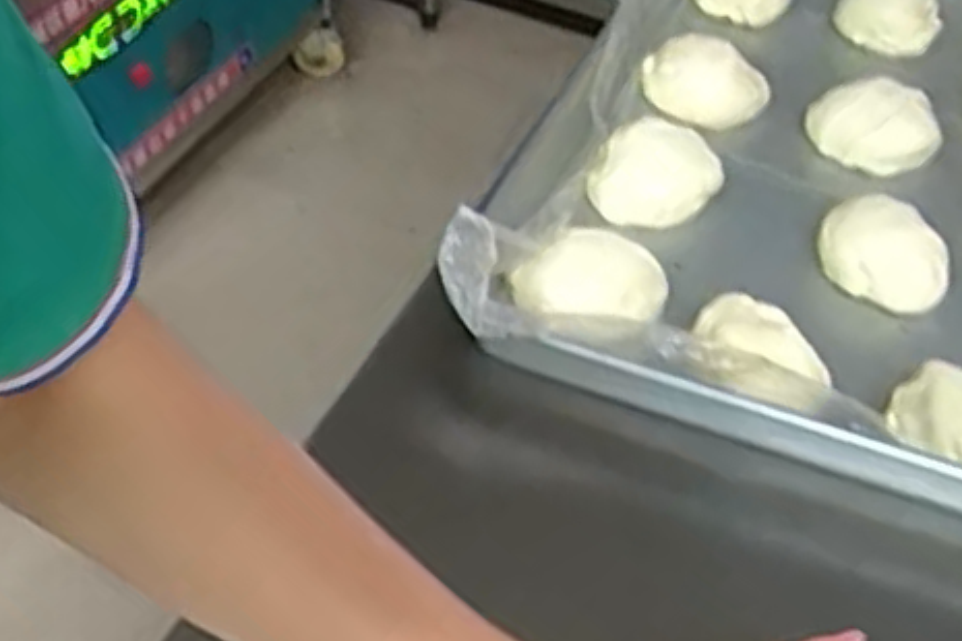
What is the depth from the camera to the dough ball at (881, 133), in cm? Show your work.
Edges: (803, 126), (939, 126)
Real size across the line of sight: about 8.9 cm
Size in the image = 939 - 803 = 136 px
Focal length: about 1210 px
Depth = focal length * real size / size in the image = 1210 * 8.9 / 136 = 79.2 cm
